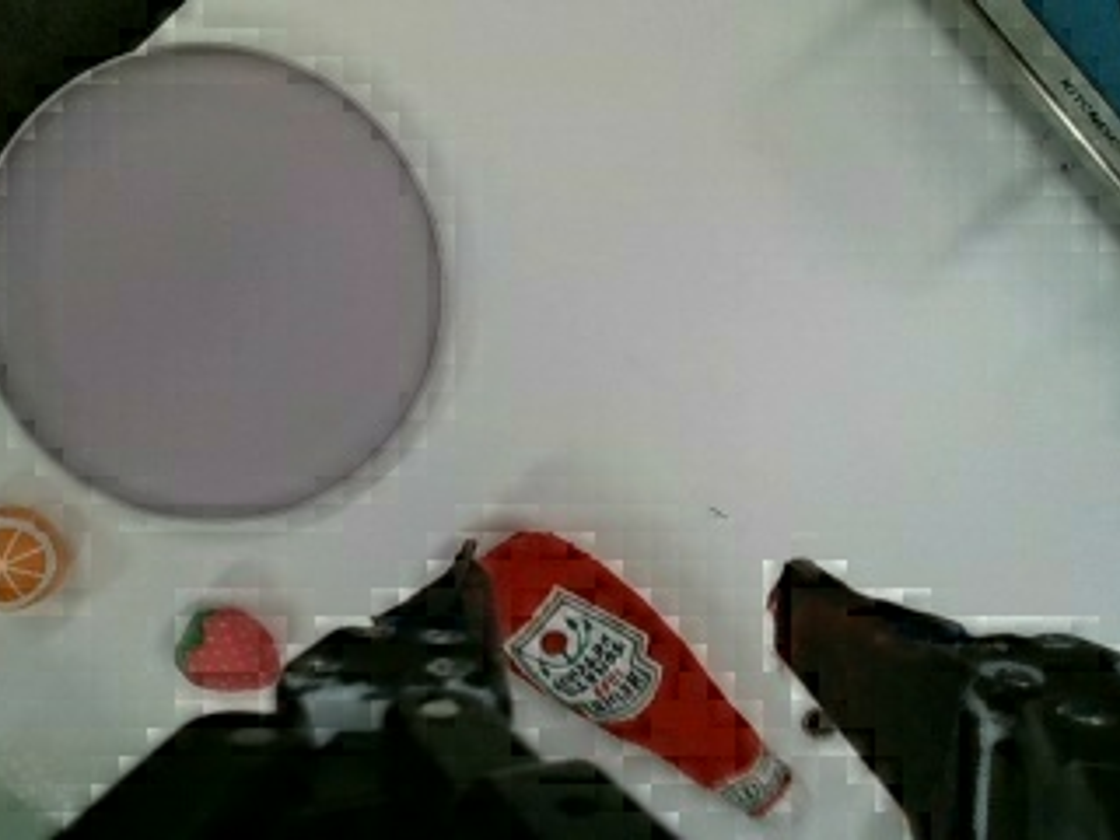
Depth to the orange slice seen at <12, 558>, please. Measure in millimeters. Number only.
570
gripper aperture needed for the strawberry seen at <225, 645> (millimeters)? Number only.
54
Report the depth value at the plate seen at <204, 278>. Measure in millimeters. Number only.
538
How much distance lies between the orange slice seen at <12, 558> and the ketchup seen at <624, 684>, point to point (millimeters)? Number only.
327
